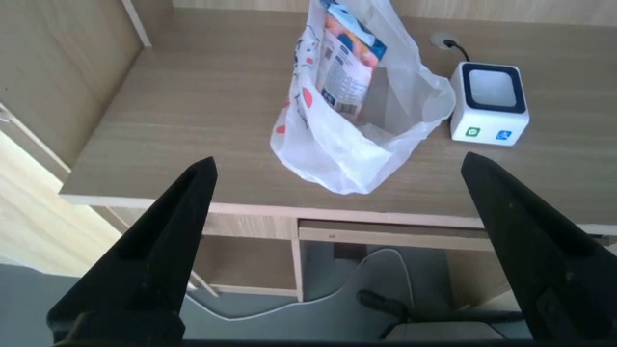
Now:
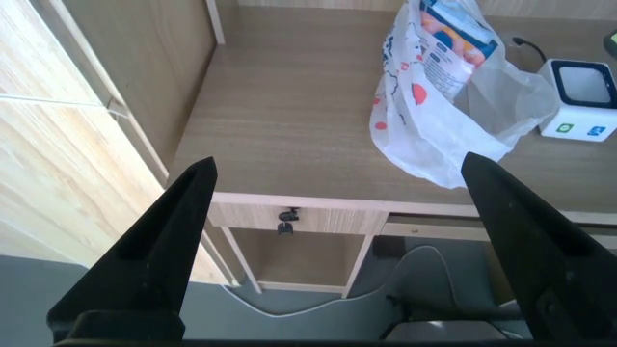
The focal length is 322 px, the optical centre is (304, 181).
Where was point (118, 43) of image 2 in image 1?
out of view
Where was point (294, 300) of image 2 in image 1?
[250, 303]
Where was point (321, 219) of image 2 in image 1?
[233, 224]
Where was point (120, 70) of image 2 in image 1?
out of view
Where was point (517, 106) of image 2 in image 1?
[424, 109]
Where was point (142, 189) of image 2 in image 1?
[53, 192]
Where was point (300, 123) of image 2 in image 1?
[209, 127]
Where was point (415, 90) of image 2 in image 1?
[305, 93]
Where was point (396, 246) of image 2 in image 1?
[355, 250]
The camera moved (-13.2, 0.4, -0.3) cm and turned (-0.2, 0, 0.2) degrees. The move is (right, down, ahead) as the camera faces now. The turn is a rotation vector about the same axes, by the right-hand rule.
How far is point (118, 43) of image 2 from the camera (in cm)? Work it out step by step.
Same point in image 1: out of view, so can't triangulate
Depth by eye ≈ 34.1 cm
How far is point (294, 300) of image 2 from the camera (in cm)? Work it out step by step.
Same point in image 1: (250, 303)
Lens distortion: small
Without the rotation = (250, 303) rotated by (0.2, 0, -0.2) degrees = (250, 302)
Shift in x = 250 − 294 = -44 px
Pixels from centre = 250 − 304 = -54 px
Depth = (focal length × move right − pixels from centre × move ahead) ÷ shift = (322 × (-13.2) − (-54) × (-0.3)) ÷ (-44) = (-4250.4 − 16.2) ÷ (-44) = -4266.6 ÷ (-44) = 97.0 cm
